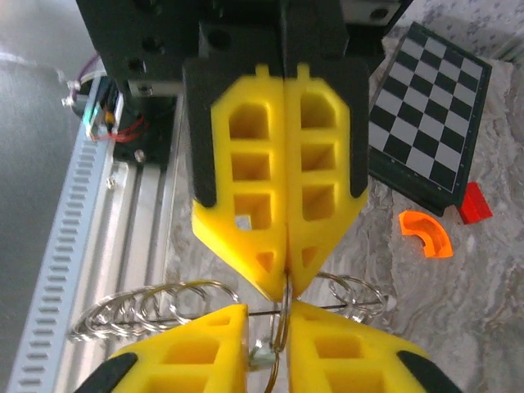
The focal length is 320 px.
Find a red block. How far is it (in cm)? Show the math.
Pixel: (473, 210)
Edge pixels: (466, 191), (479, 220)
Span in the image = sqrt((479 - 466)**2 + (220 - 191)**2) = 32 px
Physical span ~ 4.7 cm
Depth = focal length * physical span / span in the image = 320 * 4.7 / 32 = 47.0 cm
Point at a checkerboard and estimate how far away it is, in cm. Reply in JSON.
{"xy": [426, 112], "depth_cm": 52.7}
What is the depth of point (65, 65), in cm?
45.6
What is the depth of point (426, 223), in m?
0.466
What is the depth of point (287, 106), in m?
0.085
